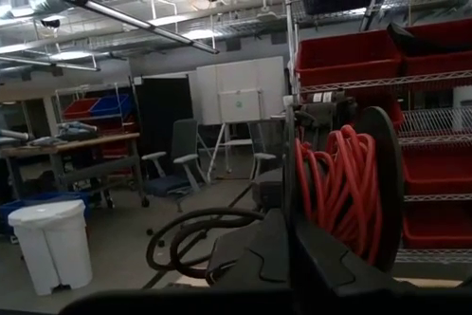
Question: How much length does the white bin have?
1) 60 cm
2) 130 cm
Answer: 1) 60 cm

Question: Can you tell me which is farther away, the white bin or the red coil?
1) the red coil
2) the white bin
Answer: 2) the white bin

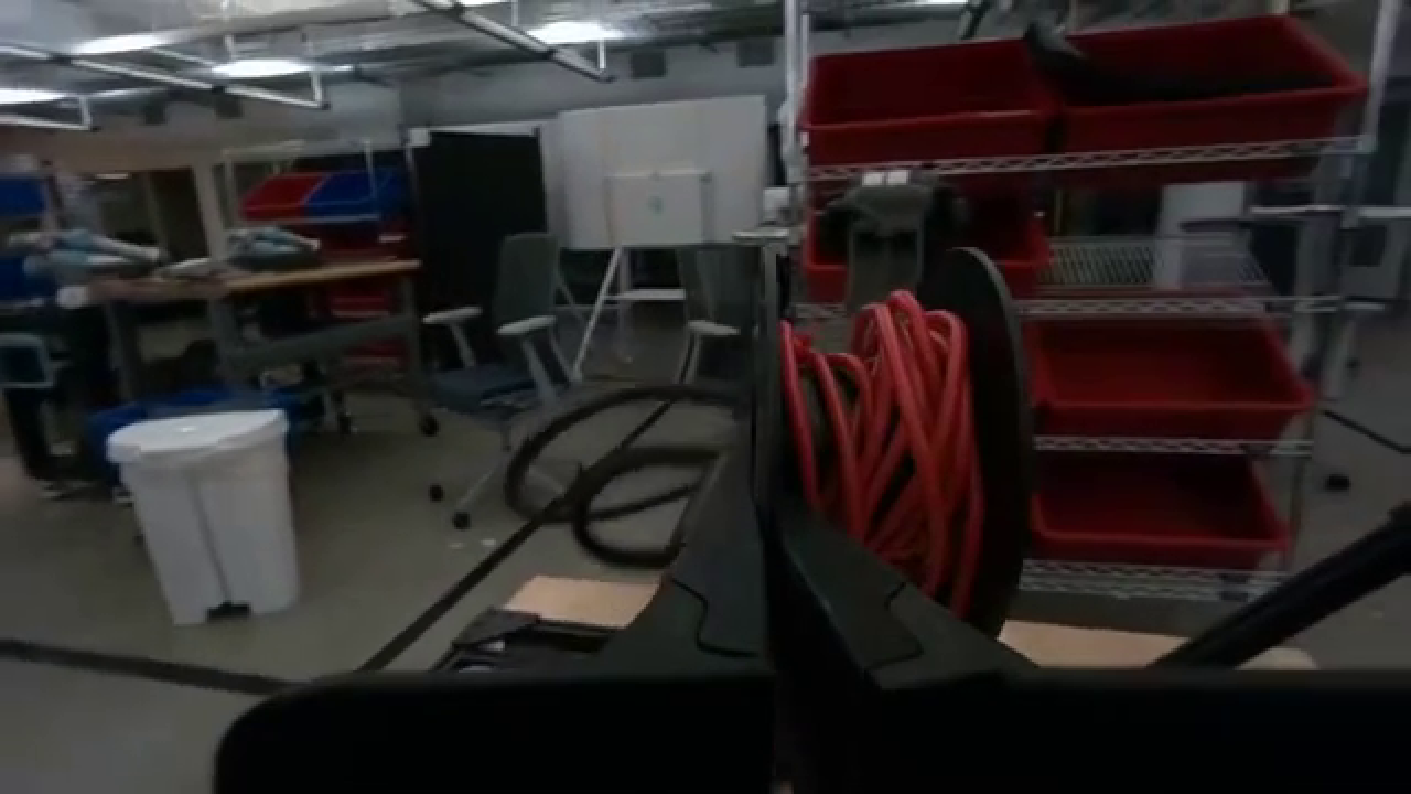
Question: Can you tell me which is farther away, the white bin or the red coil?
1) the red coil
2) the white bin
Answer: 2) the white bin

